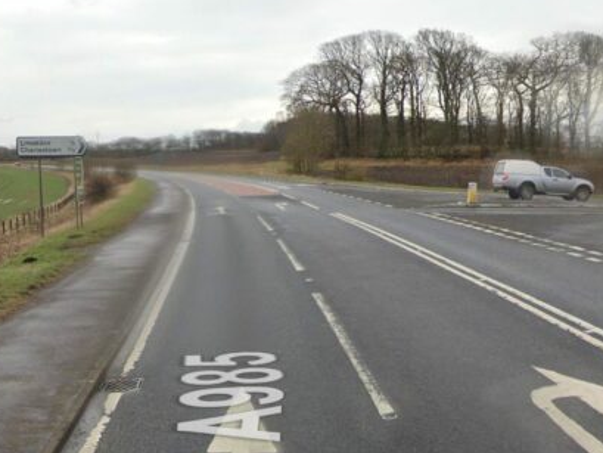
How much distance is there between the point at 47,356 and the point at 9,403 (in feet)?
5.20

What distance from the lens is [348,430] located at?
5.43 m

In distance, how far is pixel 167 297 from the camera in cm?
1116

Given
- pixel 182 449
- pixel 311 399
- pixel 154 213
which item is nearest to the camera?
pixel 182 449

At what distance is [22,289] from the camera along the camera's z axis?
38.3 feet

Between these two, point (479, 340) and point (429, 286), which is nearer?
point (479, 340)

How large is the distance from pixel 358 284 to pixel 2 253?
1389 cm

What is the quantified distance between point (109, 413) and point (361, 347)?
3.02 metres

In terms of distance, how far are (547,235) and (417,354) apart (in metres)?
13.4

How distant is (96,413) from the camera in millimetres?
5855

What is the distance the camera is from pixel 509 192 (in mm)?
36289

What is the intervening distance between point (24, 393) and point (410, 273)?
8.19 m

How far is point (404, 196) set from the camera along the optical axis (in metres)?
39.2

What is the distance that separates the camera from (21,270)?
45.9ft

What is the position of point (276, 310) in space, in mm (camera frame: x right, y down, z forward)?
(-347, 1159, 9992)

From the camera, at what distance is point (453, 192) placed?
143 feet

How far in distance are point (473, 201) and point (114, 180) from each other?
3915cm

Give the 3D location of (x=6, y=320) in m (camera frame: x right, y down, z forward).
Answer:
(-3.90, 1.25, 9.45)

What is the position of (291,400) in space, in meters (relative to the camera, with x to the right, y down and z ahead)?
(-0.09, 1.48, 6.15)

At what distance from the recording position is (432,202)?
112ft

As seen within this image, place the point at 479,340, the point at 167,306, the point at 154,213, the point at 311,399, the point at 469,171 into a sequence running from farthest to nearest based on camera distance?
1. the point at 469,171
2. the point at 154,213
3. the point at 167,306
4. the point at 479,340
5. the point at 311,399

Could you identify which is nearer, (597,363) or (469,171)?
(597,363)

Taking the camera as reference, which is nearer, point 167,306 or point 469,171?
point 167,306
